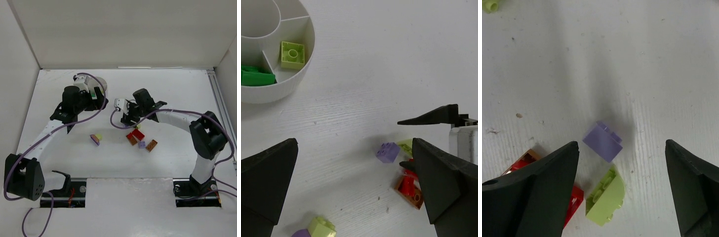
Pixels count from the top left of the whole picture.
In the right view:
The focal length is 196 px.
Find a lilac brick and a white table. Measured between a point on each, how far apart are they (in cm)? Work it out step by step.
Lilac brick: at (603, 141), depth ≈ 17.2 cm
White table: at (691, 74), depth ≈ 21.7 cm
Gap in the image plane ≈ 11.6 cm
Depth gap = 21.7 - 17.2 = 4.5 cm
Distance = √(gap in the image plane² + depth gap²) = √(11.6² + 4.5²) = 12.4 cm
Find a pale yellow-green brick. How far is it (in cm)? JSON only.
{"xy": [605, 194], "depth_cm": 17.6}
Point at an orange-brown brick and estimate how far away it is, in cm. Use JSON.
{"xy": [528, 156], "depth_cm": 17.8}
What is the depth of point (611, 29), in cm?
19.5
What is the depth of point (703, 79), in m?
0.220
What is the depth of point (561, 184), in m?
0.111
